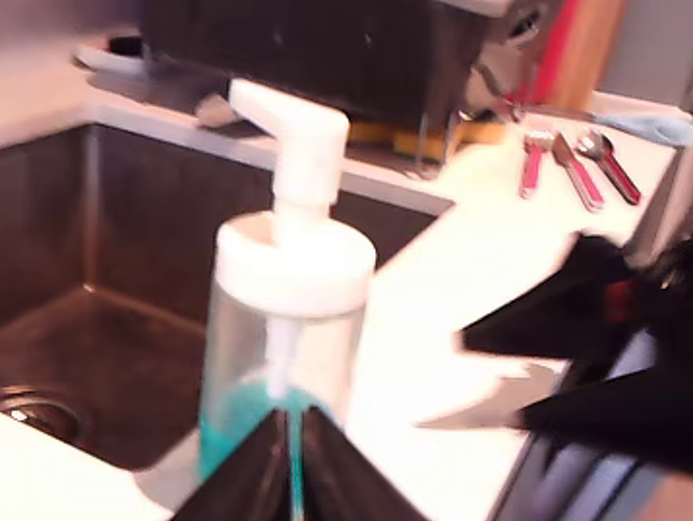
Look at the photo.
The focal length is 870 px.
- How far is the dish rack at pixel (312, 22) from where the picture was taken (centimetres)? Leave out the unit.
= 75.1
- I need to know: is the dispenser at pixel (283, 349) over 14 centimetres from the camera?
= Yes
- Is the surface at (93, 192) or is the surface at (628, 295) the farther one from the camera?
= surface at (93, 192)
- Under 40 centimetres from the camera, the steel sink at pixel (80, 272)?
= No
